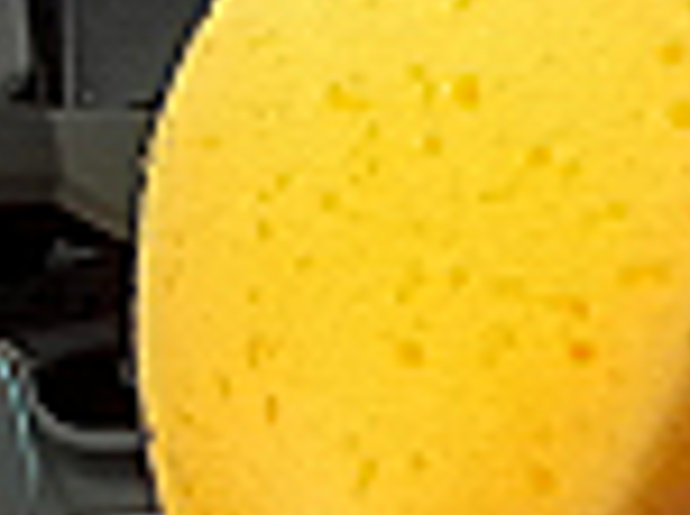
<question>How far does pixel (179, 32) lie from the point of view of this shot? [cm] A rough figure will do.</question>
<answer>48 centimeters.</answer>
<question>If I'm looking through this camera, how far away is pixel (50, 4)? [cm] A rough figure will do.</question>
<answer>52 centimeters.</answer>
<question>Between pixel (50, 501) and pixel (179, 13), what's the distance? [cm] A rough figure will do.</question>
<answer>30 centimeters.</answer>
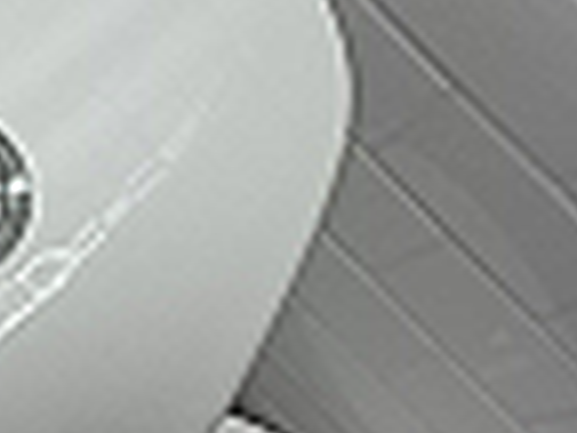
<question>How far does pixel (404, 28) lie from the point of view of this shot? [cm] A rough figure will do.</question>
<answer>40 centimeters.</answer>
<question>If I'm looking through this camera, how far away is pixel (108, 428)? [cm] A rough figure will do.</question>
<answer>20 centimeters.</answer>
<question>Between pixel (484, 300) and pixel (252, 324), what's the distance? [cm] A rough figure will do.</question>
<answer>29 centimeters.</answer>
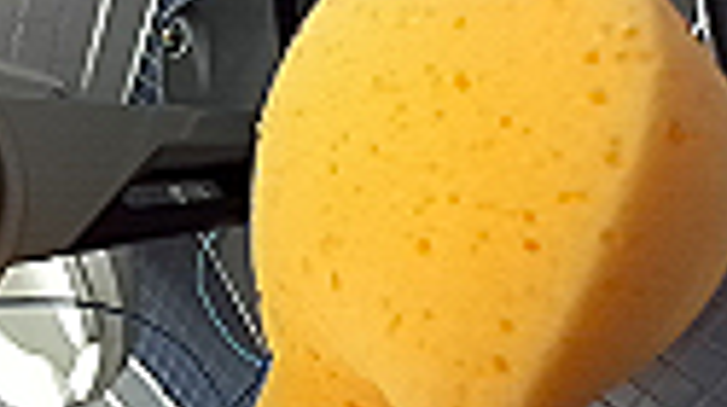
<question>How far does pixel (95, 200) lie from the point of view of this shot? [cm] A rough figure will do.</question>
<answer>26 centimeters.</answer>
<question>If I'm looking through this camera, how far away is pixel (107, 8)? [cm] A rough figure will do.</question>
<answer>110 centimeters.</answer>
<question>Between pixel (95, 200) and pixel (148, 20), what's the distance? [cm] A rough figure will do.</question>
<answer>109 centimeters.</answer>
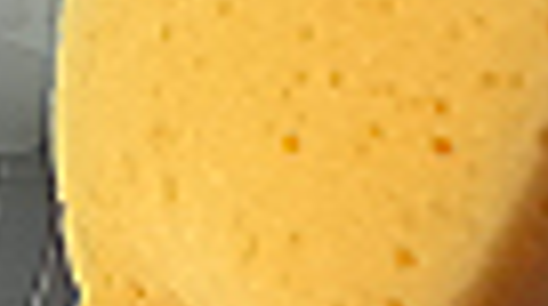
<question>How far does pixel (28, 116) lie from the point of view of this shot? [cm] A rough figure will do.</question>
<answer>55 centimeters.</answer>
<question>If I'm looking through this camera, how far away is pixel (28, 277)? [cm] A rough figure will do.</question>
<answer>83 centimeters.</answer>
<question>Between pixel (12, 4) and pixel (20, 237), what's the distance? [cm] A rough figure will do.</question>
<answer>39 centimeters.</answer>
